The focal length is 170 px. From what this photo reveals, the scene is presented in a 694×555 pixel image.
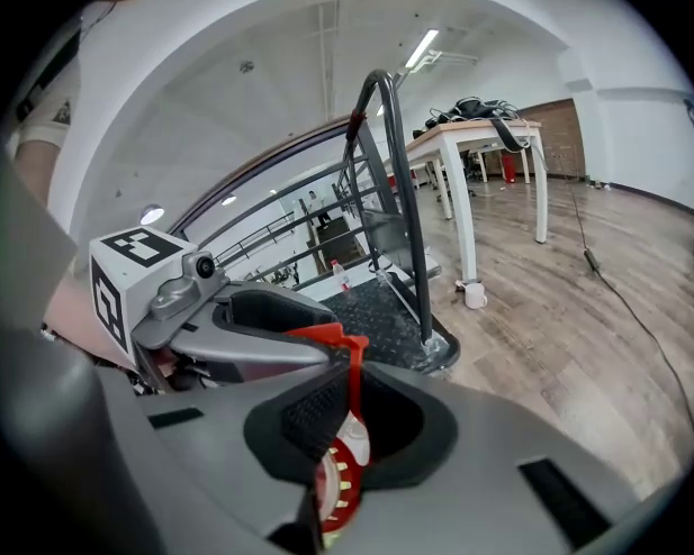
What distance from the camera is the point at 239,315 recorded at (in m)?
0.150

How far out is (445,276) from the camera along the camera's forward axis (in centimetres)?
93.6

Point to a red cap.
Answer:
(339, 475)

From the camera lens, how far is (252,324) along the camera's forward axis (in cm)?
15.8

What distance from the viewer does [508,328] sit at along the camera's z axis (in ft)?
1.619

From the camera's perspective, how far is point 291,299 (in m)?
0.158

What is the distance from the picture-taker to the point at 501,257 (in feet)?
2.761

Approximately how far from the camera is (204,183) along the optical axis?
693 millimetres

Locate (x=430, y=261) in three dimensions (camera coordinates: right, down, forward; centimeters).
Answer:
(52.4, -10.4, 100.6)

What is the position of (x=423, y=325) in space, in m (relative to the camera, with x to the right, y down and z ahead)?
(0.183, 0.114, 0.378)

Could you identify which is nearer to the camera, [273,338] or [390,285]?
[273,338]

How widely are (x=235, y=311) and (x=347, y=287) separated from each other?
84.4cm

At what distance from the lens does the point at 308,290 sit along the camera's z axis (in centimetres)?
105.7

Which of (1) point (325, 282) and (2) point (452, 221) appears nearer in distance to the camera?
(1) point (325, 282)

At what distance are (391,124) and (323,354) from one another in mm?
316

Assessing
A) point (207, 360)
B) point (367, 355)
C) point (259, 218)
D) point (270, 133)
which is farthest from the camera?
point (259, 218)

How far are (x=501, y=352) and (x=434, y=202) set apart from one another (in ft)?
9.760

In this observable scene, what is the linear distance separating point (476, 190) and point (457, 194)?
3.068 meters
